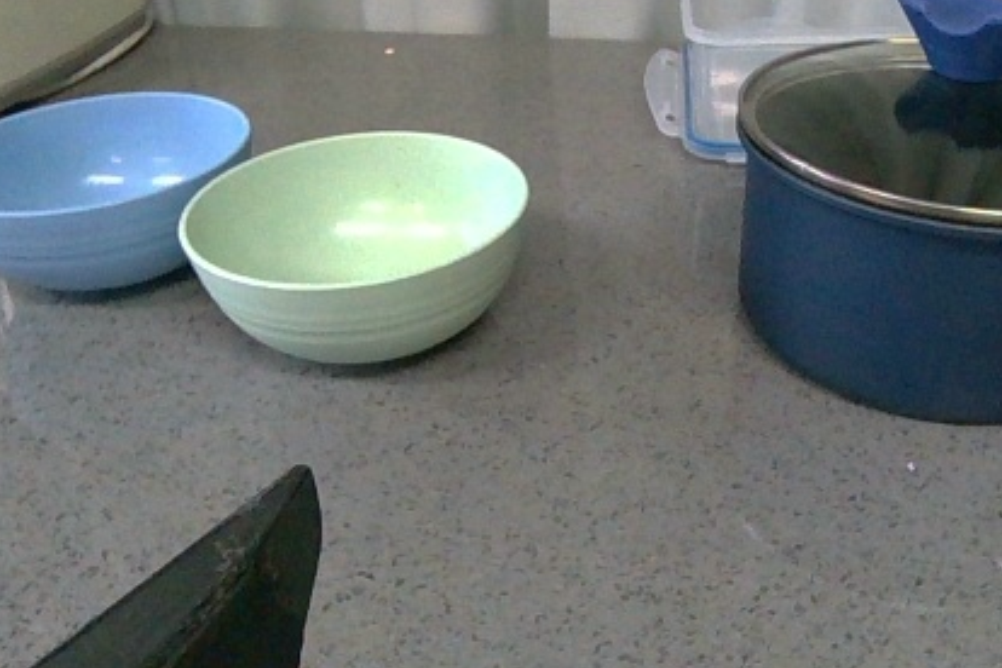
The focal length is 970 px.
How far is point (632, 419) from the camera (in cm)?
36.1
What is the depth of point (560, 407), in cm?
36.7
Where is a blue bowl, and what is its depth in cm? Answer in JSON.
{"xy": [44, 228], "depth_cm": 38.5}
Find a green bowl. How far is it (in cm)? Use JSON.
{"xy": [356, 248], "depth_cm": 44.3}
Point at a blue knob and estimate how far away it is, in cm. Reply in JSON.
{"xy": [974, 35], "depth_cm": 33.6}
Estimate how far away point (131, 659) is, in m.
0.070
